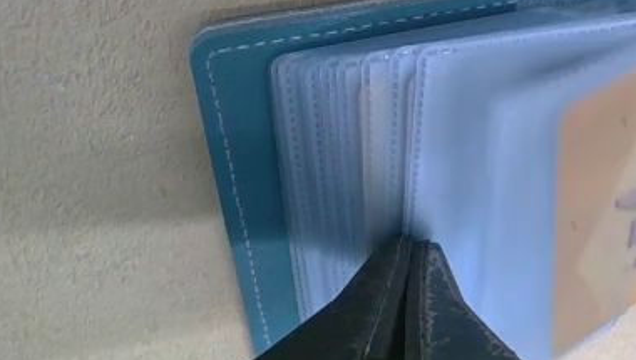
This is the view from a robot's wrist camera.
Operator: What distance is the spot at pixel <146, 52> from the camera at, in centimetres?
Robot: The camera is 12.5 centimetres from the spot at pixel <146, 52>.
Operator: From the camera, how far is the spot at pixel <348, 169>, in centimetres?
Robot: It's 13.2 centimetres away.
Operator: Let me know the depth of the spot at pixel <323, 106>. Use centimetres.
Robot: 12.5 centimetres.
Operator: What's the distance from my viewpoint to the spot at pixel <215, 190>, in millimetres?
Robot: Its depth is about 147 millimetres.
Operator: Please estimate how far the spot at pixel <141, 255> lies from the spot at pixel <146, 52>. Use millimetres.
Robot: About 48 millimetres, straight-line.
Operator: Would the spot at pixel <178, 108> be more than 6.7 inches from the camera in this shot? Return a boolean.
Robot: False
